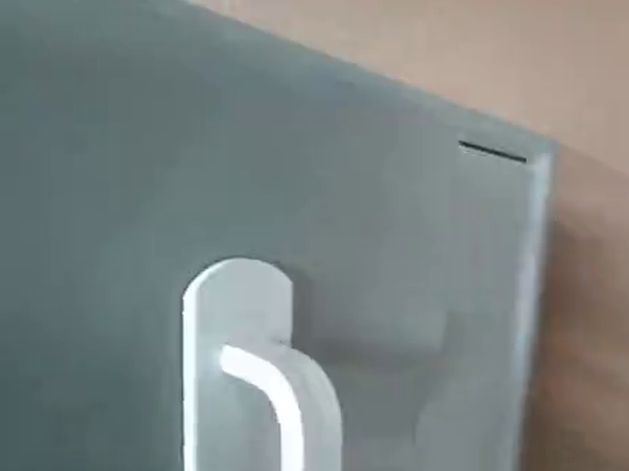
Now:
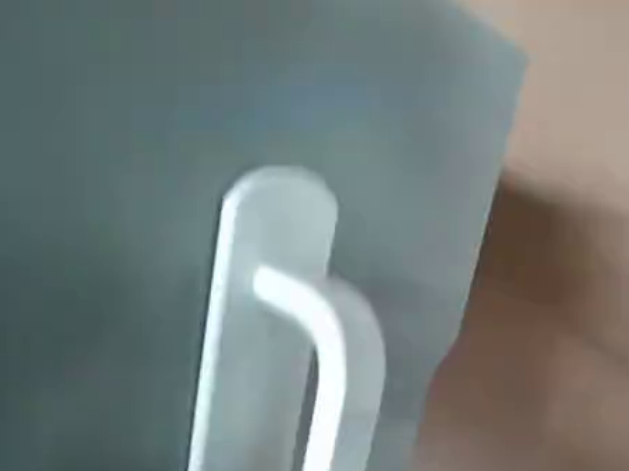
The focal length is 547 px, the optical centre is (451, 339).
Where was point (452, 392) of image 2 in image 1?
out of view
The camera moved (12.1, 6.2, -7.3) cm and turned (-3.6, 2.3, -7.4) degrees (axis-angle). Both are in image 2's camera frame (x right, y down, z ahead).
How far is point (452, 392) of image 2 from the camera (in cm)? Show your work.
Same point in image 1: out of view, so can't triangulate
Depth ≈ 40.1 cm
